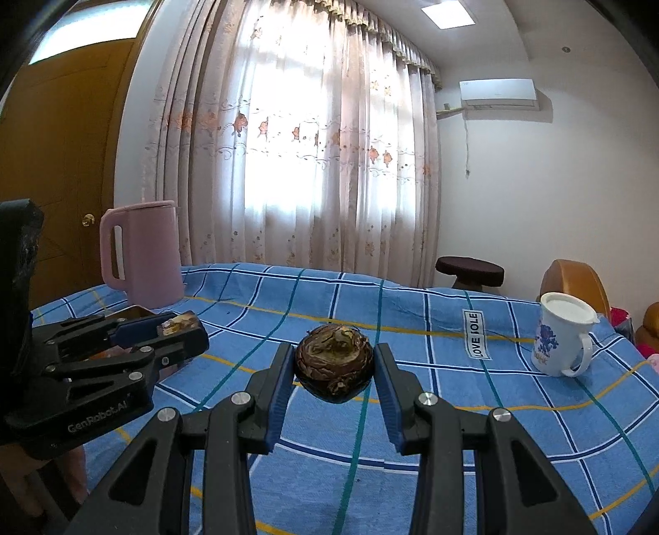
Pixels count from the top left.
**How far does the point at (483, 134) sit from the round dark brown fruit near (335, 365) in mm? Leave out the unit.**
2739

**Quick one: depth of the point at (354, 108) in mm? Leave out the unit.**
1456

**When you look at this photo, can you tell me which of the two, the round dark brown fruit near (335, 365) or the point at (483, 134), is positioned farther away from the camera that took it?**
point at (483, 134)

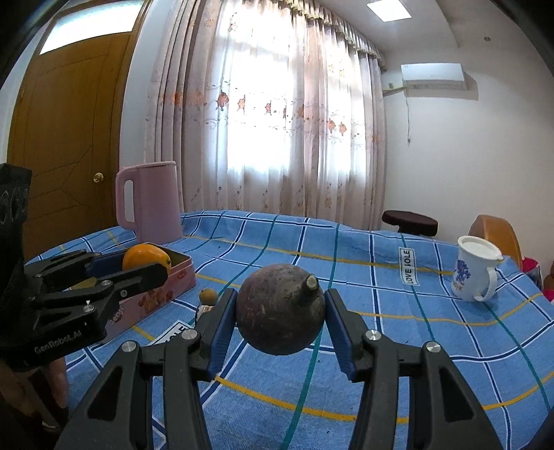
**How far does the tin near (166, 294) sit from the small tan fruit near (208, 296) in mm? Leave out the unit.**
66

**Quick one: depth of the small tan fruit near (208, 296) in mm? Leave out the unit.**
275

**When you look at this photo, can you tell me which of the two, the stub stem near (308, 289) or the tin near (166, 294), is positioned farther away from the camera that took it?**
tin

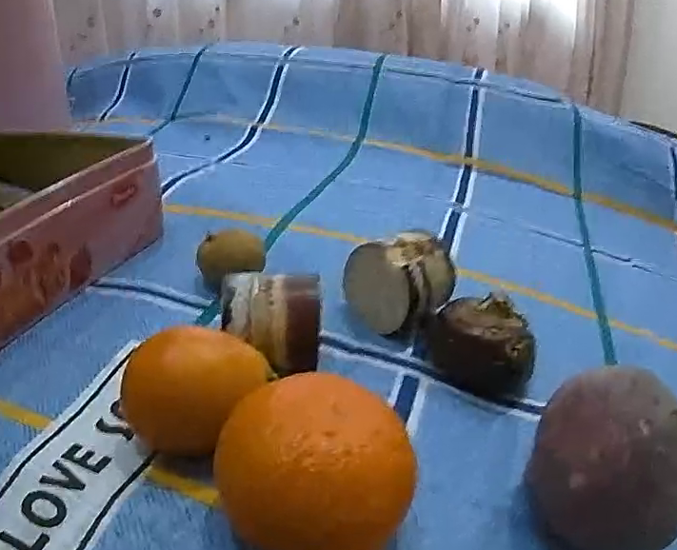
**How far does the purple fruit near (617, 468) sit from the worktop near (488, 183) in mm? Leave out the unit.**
283

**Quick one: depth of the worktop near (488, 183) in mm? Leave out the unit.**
380

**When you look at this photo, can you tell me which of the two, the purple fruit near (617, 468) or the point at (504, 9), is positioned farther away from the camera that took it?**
point at (504, 9)

